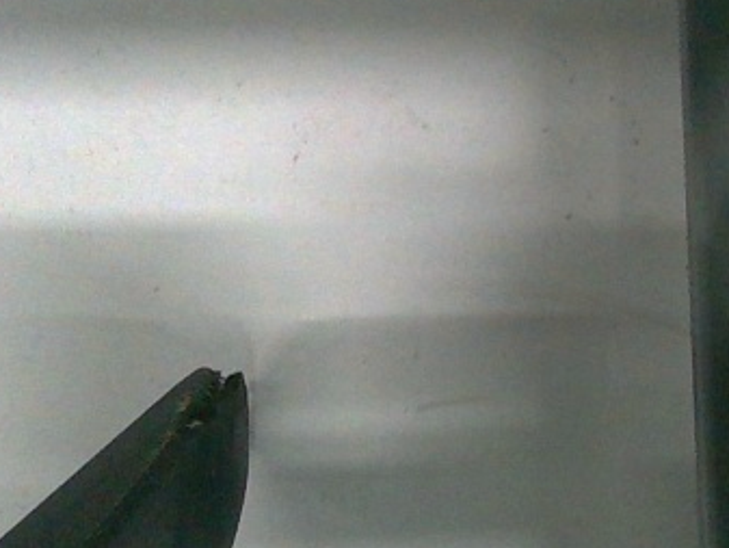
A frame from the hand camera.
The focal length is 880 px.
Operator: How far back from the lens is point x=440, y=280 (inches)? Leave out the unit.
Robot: 4
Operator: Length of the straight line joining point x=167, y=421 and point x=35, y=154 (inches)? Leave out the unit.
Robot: 2
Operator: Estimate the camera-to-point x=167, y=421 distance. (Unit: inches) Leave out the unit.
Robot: 4
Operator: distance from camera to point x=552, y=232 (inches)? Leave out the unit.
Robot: 4
